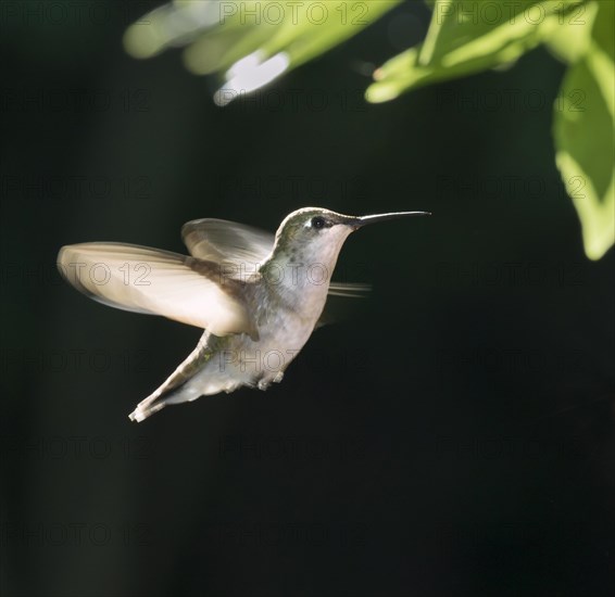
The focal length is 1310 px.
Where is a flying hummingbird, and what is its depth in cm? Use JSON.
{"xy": [227, 295], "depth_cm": 31.0}
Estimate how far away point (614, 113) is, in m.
0.293
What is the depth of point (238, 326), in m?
0.310
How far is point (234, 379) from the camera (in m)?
0.326
